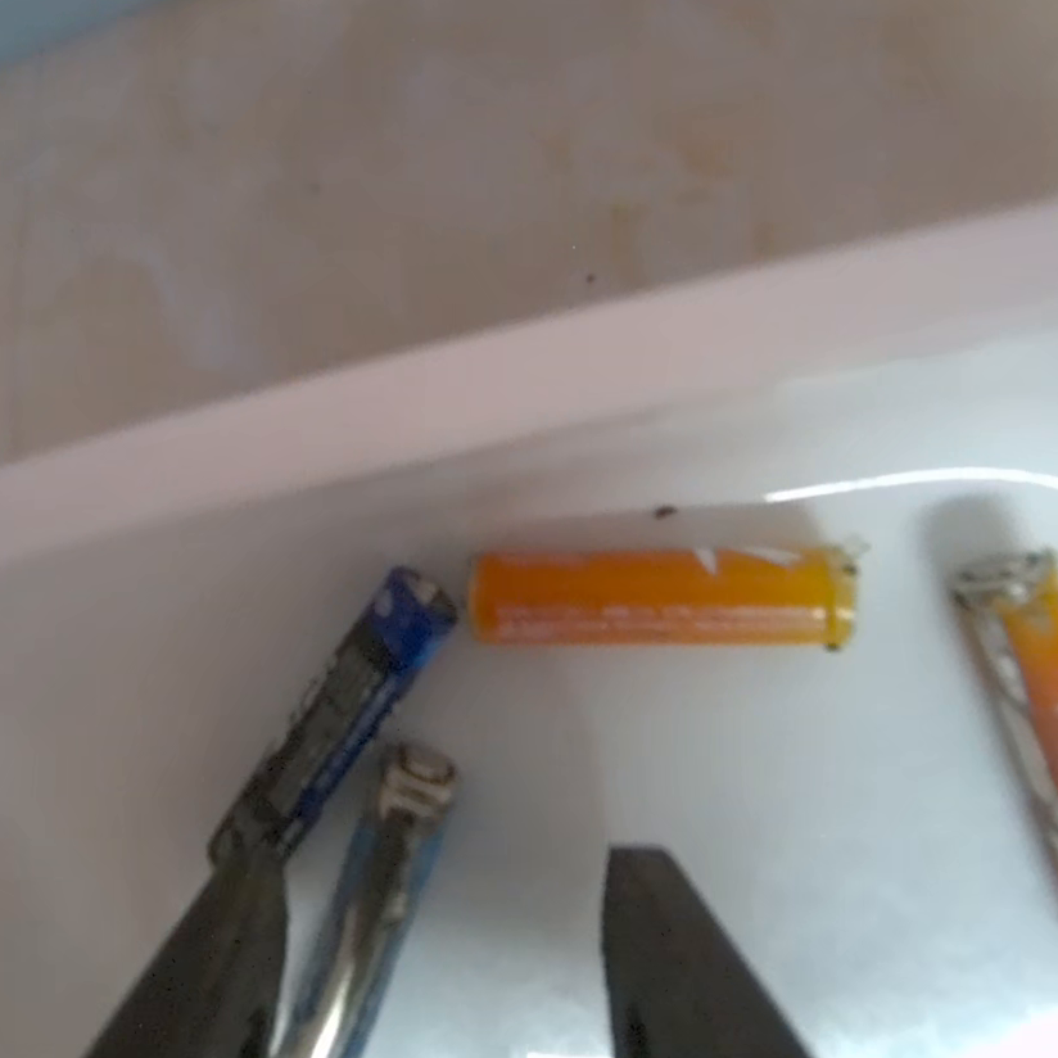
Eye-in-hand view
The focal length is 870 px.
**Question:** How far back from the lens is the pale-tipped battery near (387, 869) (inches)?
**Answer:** The camera is 4.3 inches from the pale-tipped battery near (387, 869).

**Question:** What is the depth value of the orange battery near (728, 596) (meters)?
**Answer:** About 0.098 meters from the camera.

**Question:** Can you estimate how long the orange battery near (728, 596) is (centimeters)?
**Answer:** Approximately 4.3 centimeters.

